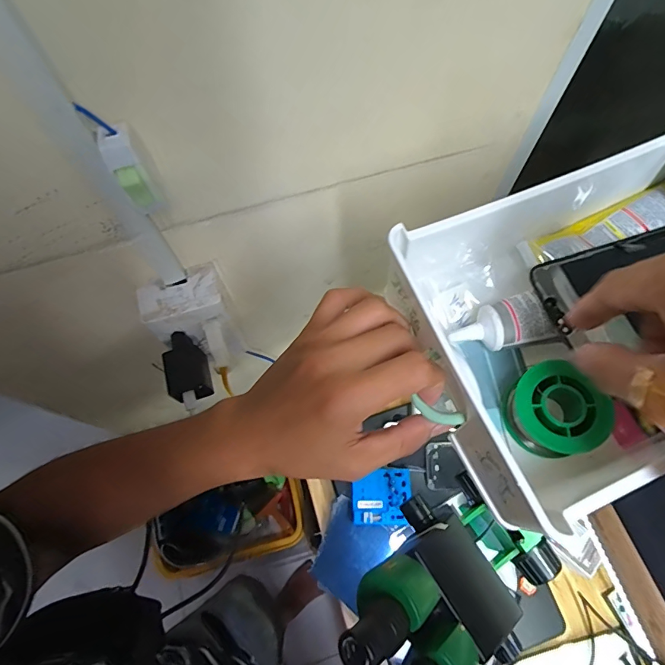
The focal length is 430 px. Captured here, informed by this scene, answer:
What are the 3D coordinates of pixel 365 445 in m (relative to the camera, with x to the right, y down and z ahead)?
(0.019, 0.064, 0.242)

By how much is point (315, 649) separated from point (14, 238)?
1299 millimetres

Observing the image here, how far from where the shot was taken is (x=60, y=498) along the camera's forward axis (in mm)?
307

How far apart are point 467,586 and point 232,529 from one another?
0.785m

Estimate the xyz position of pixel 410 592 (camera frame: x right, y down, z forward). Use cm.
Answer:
(7.2, 24.0, 39.5)

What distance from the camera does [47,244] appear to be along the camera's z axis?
1.003 ft

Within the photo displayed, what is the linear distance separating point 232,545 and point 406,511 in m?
0.728

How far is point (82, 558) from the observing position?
883 mm

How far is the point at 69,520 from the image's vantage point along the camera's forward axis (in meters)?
0.301

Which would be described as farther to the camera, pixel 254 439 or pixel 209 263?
pixel 209 263

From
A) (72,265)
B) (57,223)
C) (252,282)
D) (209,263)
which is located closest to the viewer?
(57,223)

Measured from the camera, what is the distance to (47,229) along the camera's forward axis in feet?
0.965

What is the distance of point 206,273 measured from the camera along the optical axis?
38.0 cm

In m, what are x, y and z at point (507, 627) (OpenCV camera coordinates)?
(0.167, 0.281, 0.410)

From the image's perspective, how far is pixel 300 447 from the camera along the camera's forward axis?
9.42 inches

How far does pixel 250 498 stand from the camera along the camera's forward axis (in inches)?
43.02

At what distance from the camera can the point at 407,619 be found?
372mm

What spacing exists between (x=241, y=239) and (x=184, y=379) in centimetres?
13.1

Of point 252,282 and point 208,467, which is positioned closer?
point 208,467

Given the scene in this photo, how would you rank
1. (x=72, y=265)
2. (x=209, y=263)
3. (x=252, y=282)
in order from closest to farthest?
(x=72, y=265), (x=209, y=263), (x=252, y=282)

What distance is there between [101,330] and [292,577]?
42.12 inches

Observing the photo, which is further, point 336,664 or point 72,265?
point 336,664

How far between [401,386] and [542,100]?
0.887 feet
